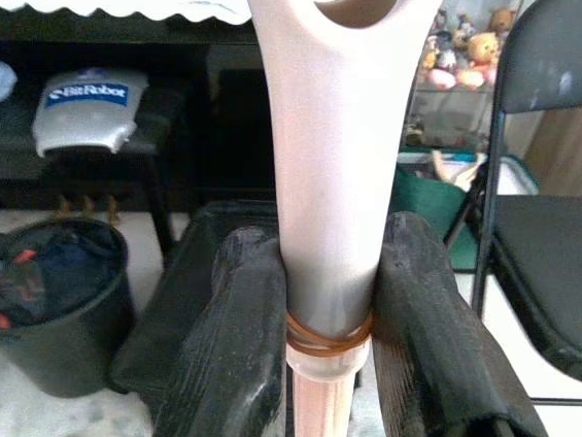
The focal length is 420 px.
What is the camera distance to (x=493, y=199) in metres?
0.65

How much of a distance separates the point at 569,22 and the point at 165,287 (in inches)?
30.84

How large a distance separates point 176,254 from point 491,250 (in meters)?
0.59

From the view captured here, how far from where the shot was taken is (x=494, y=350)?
6.9cm

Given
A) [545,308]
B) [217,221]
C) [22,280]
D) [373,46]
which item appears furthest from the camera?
[217,221]

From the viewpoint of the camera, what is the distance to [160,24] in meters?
0.68

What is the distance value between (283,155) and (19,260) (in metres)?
0.87

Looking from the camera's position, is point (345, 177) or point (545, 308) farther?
point (545, 308)

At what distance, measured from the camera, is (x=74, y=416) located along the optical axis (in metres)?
0.85

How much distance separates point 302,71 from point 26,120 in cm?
88.2

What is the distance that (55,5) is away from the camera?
0.66 m

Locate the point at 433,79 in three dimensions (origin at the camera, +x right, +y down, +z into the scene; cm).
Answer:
(36.0, -35.1, 106.5)

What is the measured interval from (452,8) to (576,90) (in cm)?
75.9

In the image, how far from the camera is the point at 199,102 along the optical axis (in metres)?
0.96

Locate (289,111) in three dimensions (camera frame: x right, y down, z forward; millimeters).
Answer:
(0, -17, 66)

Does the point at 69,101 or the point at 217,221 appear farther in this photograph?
the point at 217,221

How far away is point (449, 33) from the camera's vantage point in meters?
1.19

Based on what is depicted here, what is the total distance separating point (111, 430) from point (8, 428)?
7.83 inches

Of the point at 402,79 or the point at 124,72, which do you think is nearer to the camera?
the point at 402,79

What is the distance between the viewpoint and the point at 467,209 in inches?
28.57

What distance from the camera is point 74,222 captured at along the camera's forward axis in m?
0.87

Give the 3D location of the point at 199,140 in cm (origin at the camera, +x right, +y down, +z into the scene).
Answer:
(-21.9, -18.7, 101.2)

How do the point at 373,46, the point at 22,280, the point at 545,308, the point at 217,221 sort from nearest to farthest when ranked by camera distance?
1. the point at 373,46
2. the point at 545,308
3. the point at 22,280
4. the point at 217,221
